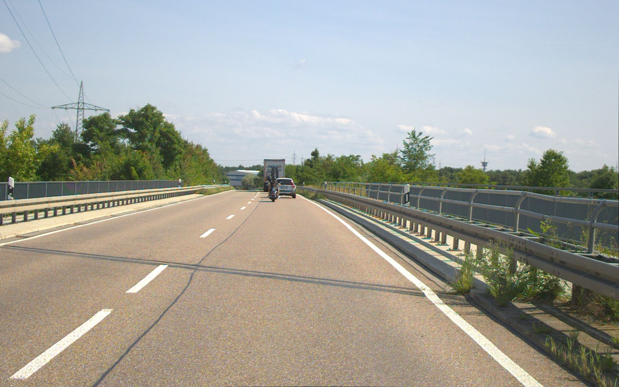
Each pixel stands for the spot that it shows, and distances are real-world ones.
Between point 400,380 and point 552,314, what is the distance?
4.04 meters

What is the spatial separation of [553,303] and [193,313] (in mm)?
4094

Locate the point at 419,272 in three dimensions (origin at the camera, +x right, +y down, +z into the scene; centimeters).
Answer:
(182, 134, 1795)

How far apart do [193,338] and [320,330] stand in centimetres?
139

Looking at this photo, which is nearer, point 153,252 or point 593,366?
point 593,366

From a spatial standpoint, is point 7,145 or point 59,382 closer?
point 59,382

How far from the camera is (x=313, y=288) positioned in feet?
50.1

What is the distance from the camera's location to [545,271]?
12540 millimetres

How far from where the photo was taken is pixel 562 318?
11890mm

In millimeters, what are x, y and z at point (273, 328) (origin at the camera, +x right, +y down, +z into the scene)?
(-353, 1416, 11338)

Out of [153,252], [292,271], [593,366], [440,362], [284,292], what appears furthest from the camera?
[153,252]

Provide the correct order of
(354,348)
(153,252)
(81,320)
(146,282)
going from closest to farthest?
(354,348) → (81,320) → (146,282) → (153,252)

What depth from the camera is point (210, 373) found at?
8828 mm

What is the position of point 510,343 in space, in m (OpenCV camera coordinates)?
(1.93, 1.45, 10.51)

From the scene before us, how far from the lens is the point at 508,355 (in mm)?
9858

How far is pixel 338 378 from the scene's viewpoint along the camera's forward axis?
8699mm

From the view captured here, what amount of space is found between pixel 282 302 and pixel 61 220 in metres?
21.5

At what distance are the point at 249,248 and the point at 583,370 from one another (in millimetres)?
15228

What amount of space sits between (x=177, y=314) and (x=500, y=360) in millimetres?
4338

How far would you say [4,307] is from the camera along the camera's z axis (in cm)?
1276

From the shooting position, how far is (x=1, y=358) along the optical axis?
31.1 ft

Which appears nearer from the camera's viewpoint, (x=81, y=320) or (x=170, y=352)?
(x=170, y=352)

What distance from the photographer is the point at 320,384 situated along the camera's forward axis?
27.3 ft
